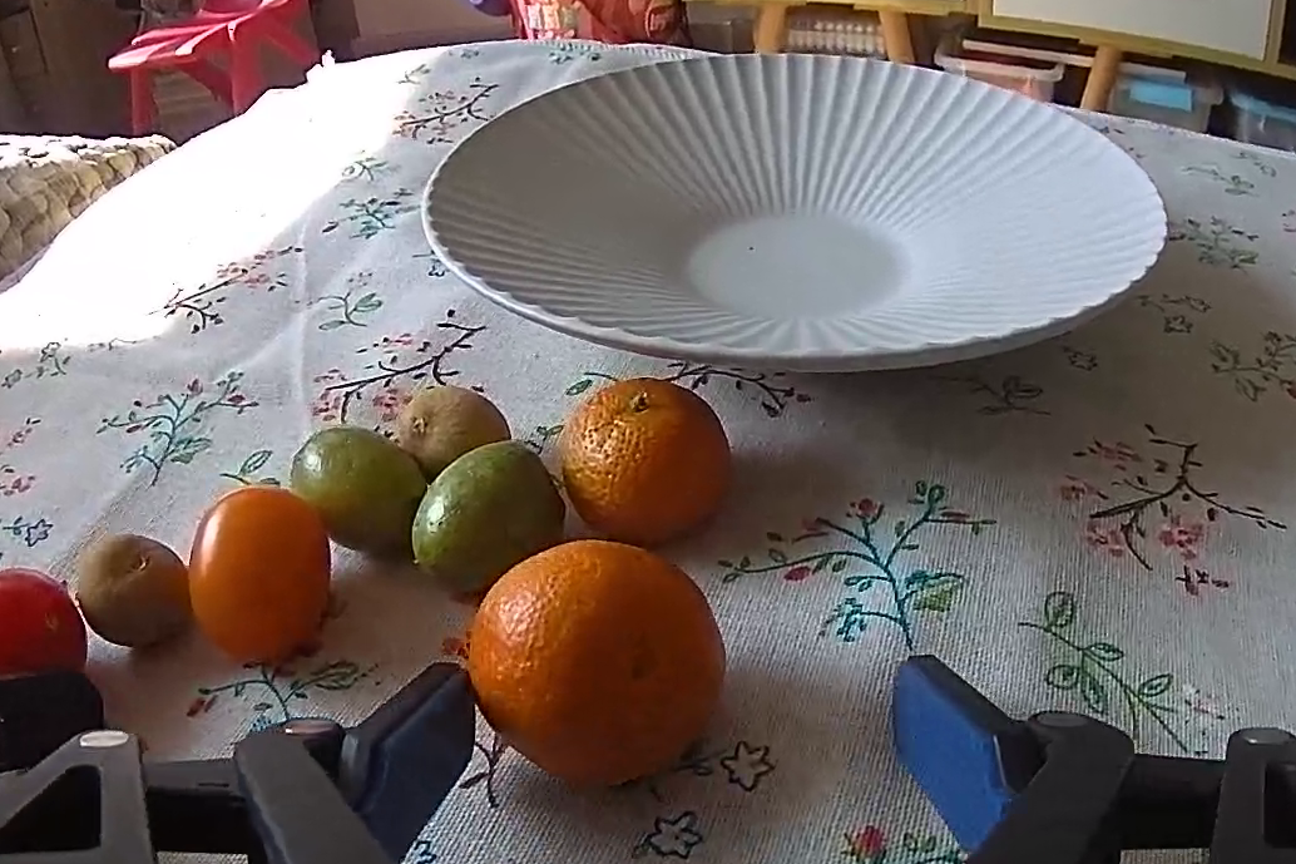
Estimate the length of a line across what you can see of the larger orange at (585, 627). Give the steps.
Real size ~ 4.0 cm
Opposite edges: (558, 545), (636, 777)
Size in the image = sqrt((636 - 558)**2 + (777 - 545)**2) = 245 px
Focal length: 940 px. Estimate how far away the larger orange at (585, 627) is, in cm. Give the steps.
Distance = focal length * real size / size in the image = 940 * 4.0 / 245 = 15.3 cm
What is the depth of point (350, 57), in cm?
166.2
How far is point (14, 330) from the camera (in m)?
0.297
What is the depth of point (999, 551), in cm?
18.7
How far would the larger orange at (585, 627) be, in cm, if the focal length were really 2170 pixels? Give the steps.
Distance = focal length * real size / size in the image = 2170 * 4.0 / 245 = 35.4 cm
